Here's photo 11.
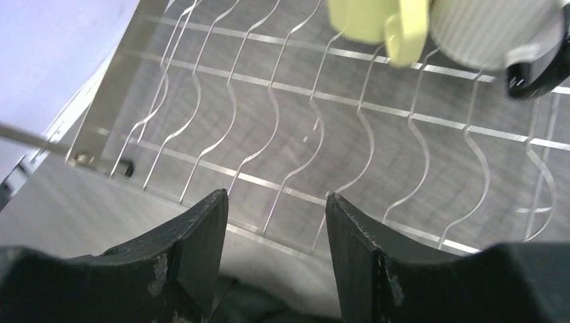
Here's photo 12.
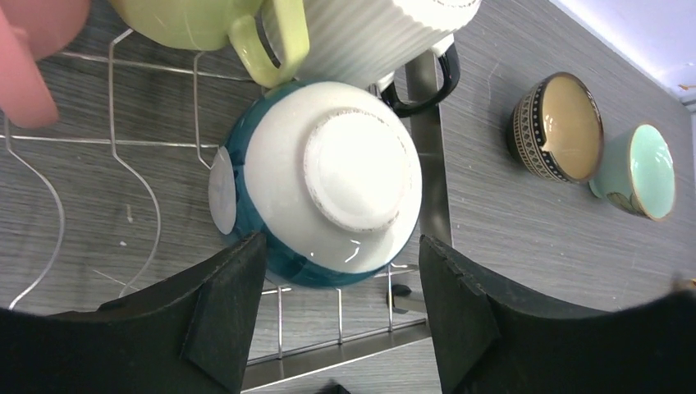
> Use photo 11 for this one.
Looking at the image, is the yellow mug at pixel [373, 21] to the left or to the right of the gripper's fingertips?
right
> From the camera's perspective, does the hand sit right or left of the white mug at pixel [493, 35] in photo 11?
left
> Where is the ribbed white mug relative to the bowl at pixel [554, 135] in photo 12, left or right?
left
